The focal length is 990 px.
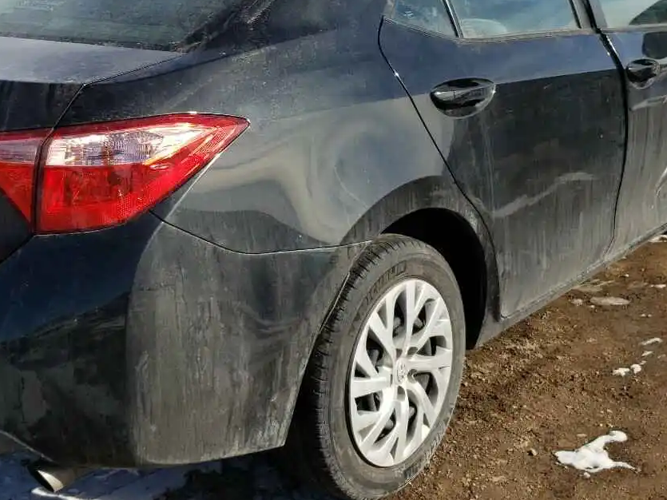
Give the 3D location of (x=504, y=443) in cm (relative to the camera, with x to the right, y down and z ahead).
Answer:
(52, 58, 312)

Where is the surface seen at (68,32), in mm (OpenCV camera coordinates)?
(-714, -585, 2595)

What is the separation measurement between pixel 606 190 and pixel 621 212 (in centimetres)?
19

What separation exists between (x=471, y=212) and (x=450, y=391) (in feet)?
1.75

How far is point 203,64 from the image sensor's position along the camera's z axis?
7.45 feet

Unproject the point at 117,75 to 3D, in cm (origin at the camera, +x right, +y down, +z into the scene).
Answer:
(-49, -39, 220)

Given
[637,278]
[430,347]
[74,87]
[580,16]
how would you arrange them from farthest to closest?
[637,278]
[580,16]
[430,347]
[74,87]

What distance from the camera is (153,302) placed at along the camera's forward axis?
2.13 metres

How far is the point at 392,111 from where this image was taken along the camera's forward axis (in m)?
2.60

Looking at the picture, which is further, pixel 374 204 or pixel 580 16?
pixel 580 16

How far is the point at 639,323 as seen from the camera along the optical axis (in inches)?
158

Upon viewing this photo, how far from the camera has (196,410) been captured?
227 centimetres

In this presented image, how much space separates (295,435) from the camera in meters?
2.60

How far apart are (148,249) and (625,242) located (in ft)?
7.46

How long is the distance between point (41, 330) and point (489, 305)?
1468 mm

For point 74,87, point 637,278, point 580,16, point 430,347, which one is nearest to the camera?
point 74,87

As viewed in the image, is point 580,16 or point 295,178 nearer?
point 295,178

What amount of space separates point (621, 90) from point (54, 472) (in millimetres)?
2360

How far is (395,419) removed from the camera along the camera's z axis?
277cm

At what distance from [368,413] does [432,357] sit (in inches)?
11.5

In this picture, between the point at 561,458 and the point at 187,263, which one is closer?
the point at 187,263

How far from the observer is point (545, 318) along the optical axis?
13.3ft

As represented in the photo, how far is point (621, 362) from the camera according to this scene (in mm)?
3677
